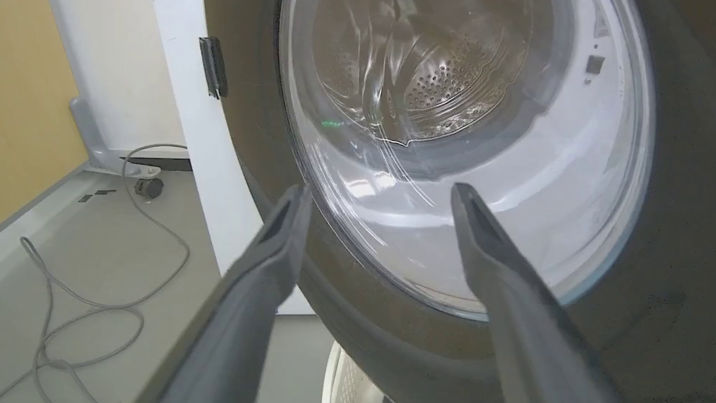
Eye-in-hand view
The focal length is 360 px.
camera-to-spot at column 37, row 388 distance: 23 inches
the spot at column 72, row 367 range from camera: 24 inches
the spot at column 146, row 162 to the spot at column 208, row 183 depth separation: 22 inches
